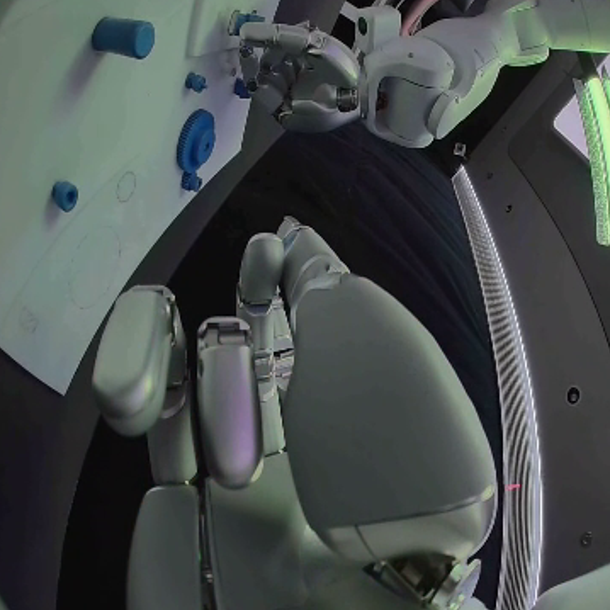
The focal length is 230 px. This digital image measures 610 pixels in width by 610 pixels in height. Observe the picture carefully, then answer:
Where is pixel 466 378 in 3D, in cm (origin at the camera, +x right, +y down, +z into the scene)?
(78.4, 28.4, 93.5)

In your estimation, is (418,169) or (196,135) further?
(418,169)

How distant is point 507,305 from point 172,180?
5.995ft

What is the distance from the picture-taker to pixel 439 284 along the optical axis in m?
1.12

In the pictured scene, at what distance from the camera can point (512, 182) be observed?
1352mm

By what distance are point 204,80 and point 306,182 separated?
0.82m

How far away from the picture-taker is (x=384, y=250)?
1002mm

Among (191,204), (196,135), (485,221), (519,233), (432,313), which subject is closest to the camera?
(196,135)

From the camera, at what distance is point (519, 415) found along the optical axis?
0.91 metres

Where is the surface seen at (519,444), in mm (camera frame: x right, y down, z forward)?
(1165, 612, 834)

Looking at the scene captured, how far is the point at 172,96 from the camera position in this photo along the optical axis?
0.16 m

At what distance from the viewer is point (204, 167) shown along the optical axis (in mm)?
292

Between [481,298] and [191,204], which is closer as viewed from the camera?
[191,204]

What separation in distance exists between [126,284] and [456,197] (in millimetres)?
2576

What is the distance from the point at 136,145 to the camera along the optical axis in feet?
0.50

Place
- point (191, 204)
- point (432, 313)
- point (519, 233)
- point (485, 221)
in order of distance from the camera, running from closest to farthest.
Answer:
point (191, 204) → point (432, 313) → point (519, 233) → point (485, 221)

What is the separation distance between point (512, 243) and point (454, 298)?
0.79 metres

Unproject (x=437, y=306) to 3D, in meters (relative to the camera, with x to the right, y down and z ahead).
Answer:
(0.656, 0.004, 1.033)

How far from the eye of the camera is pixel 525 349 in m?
1.01

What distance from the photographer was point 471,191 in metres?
1.82

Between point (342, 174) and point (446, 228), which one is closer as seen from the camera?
point (342, 174)

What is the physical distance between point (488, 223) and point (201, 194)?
2.16m

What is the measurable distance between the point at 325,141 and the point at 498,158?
178.5 centimetres
